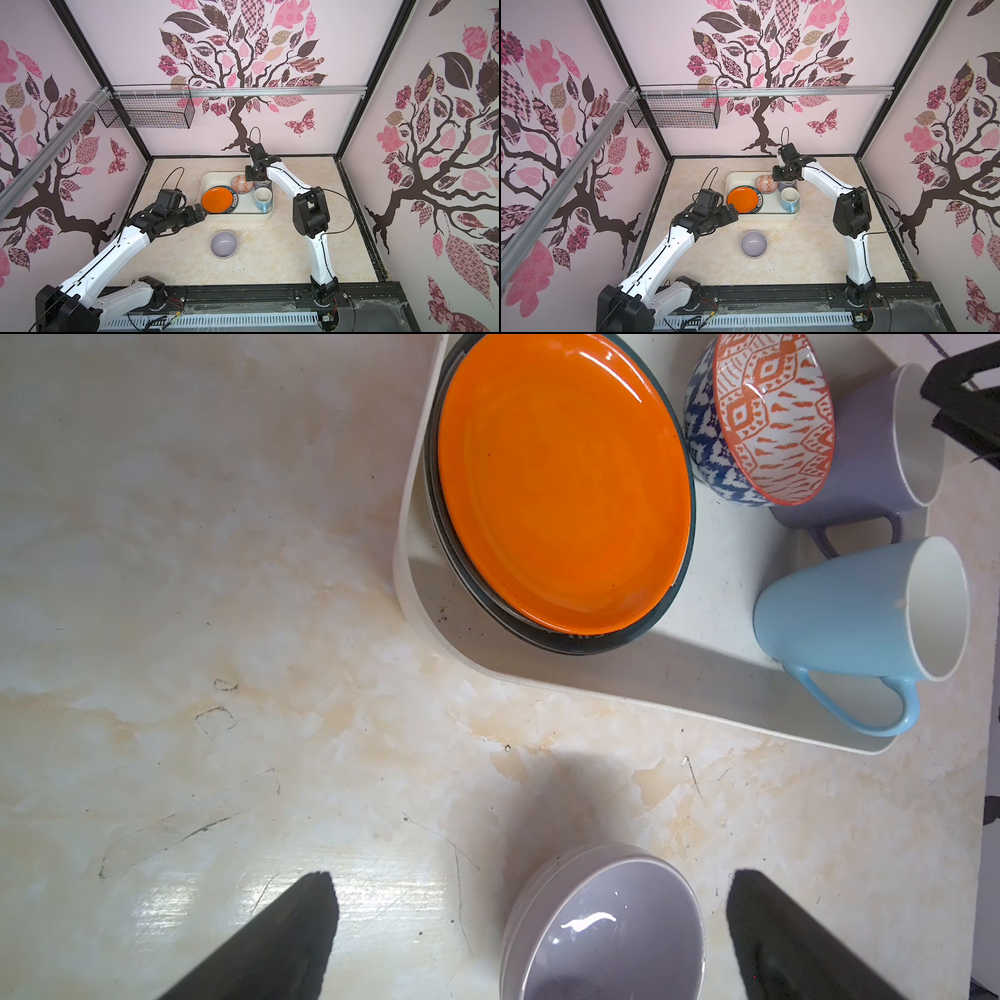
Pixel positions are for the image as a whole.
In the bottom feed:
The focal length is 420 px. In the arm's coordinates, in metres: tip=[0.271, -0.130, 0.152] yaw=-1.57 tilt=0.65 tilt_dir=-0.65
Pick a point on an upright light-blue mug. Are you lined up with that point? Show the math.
Upright light-blue mug: pixel (845, 607)
Spot straight below the gripper: (406, 775)
Gap right in the picture ≈ 0.261 m
Gap up in the picture ≈ 0.091 m
Picture right, in the arm's axes = (cos(yaw), sin(yaw)) = (cos(-1.57), sin(-1.57)) = (0.001, -1.000)
Picture up, in the arm's axes = (-sin(yaw), cos(yaw)) = (1.000, 0.001)
Move = gap right × picture right + gap up × picture up = 0.261 × (0.001, -1.000) + 0.091 × (1.000, 0.001) = (0.091, -0.261) m
Goal = tip + move = (0.271, -0.130) + (0.091, -0.261) = (0.362, -0.391) m
Distance to move = √(0.091² + (-0.261)²) = 0.276 m
Lined up (within 0.02 m)? 0.276 ≥ 0.02, so no
